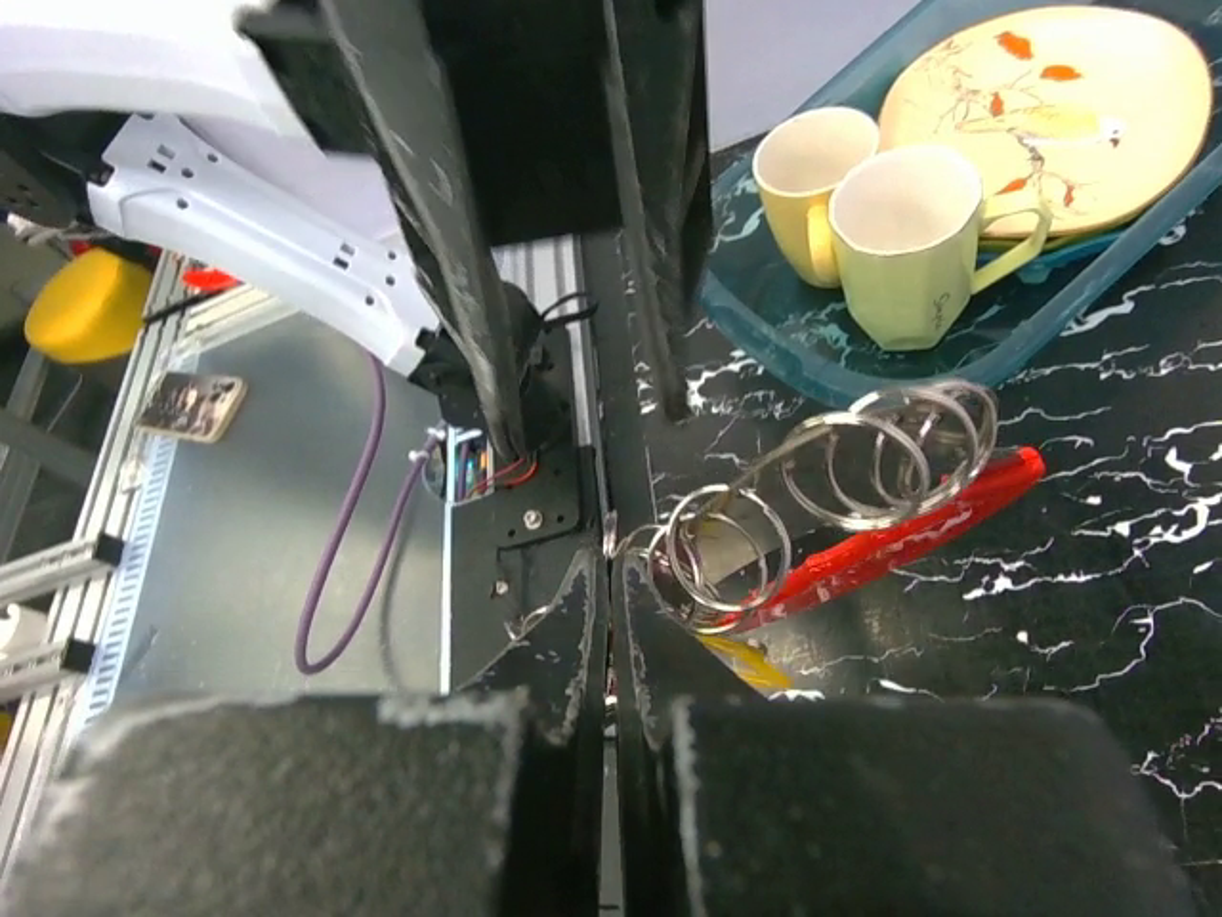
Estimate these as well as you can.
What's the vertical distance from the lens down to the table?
roughly 449 millimeters
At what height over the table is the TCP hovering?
roughly 320 millimeters
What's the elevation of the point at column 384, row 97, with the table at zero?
roughly 383 millimeters
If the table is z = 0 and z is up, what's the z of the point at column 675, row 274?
roughly 346 millimeters
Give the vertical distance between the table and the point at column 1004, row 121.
roughly 39 millimeters
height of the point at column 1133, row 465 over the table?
roughly 0 millimeters
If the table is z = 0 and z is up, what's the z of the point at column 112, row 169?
roughly 308 millimeters
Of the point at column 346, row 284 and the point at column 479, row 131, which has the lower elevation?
the point at column 346, row 284
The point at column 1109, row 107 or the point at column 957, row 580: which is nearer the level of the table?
the point at column 957, row 580
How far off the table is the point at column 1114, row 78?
roughly 44 millimeters
